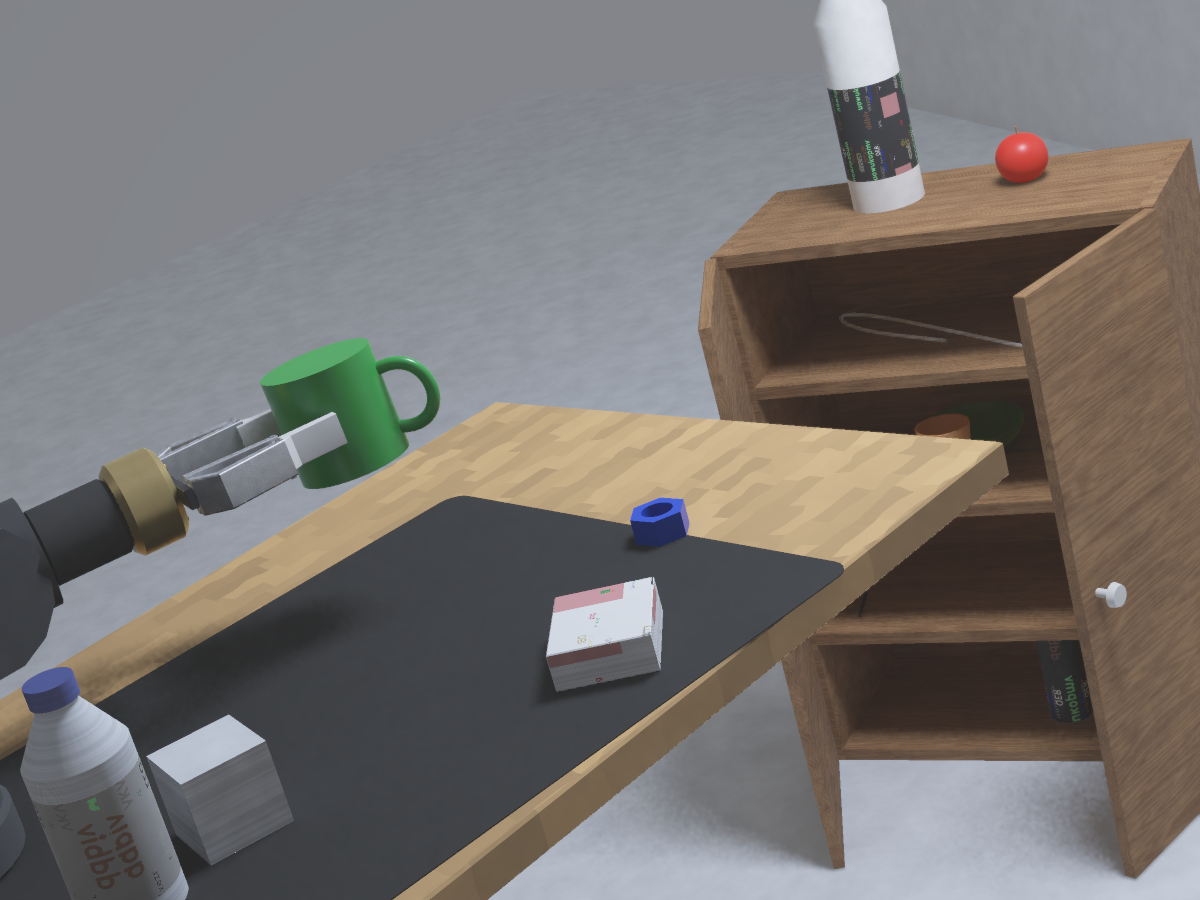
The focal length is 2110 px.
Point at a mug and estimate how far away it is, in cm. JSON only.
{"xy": [354, 404], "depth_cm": 151.1}
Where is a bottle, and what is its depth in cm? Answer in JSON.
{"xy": [95, 798], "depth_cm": 119.8}
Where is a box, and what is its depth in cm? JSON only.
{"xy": [605, 634], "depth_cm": 137.2}
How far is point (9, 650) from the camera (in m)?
1.425
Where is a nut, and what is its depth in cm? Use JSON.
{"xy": [660, 522], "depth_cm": 154.4}
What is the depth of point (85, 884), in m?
1.218
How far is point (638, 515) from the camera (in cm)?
156.1
